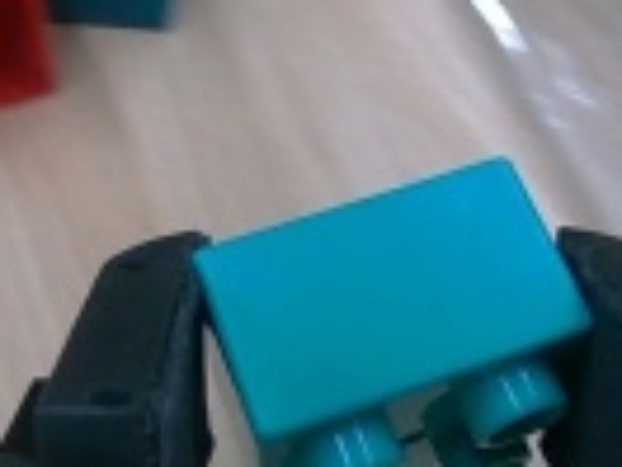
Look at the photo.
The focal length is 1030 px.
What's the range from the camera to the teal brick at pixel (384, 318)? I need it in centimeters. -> Depth: 8 centimeters.
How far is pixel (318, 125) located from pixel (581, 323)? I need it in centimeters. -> About 11 centimeters.
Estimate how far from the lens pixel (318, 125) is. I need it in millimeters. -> The camera is 185 millimeters from pixel (318, 125).
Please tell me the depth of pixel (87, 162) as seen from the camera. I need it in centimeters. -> Depth: 18 centimeters.
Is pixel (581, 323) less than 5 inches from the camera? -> yes
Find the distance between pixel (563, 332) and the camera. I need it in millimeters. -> It's roughly 81 millimeters from the lens.
